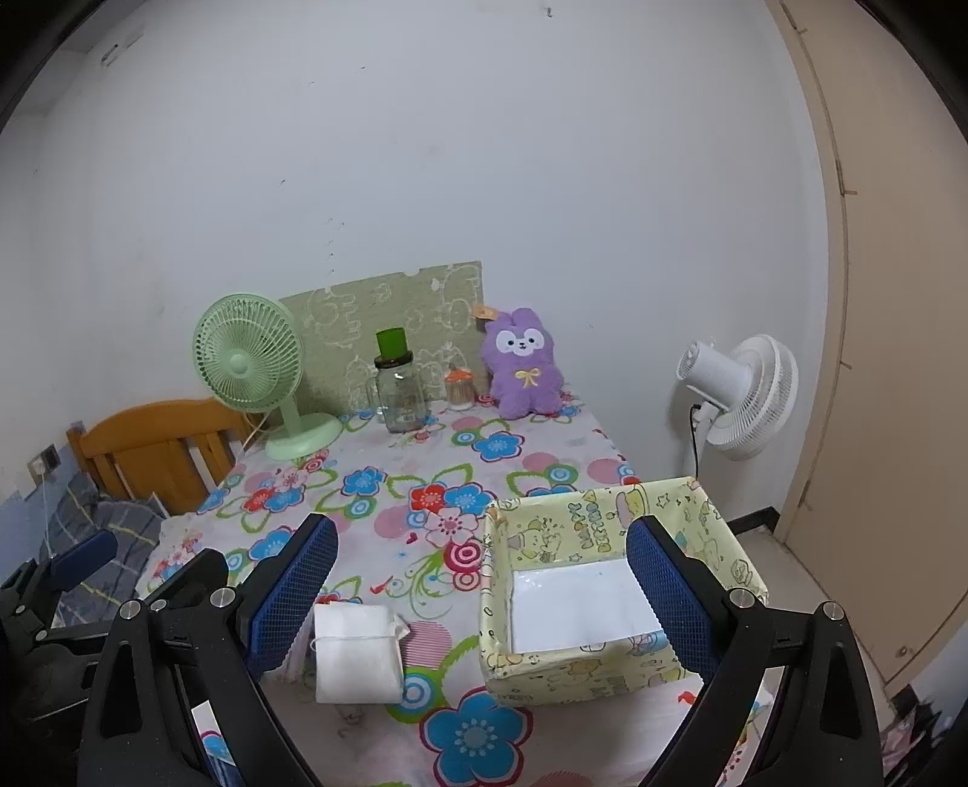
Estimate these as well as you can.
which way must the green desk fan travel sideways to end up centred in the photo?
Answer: Right.
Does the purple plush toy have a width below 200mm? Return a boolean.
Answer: True
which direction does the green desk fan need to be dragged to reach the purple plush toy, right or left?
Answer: Right.
